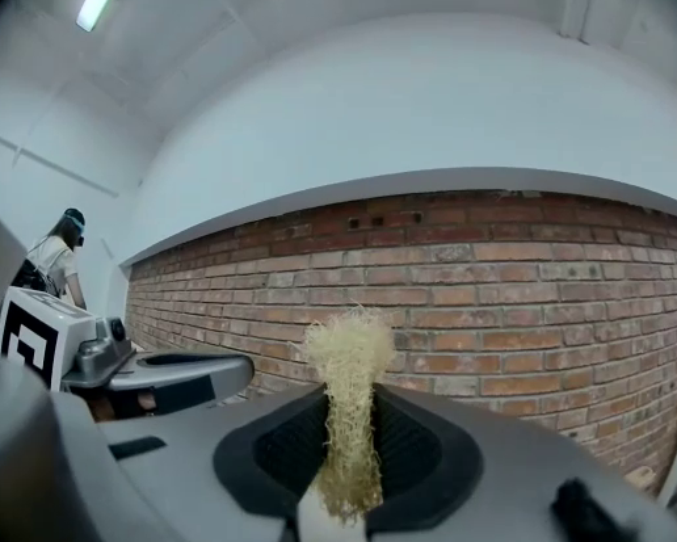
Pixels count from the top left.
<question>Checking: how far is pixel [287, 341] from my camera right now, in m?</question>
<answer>~0.618m</answer>
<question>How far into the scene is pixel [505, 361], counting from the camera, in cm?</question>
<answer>~37.4cm</answer>
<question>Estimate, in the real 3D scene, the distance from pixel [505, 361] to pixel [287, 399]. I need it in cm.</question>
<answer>~55.9cm</answer>
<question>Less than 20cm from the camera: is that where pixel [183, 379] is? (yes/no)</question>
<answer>Yes</answer>
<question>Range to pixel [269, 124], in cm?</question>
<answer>~77.2cm</answer>
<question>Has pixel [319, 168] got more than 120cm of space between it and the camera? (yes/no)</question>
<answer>No</answer>
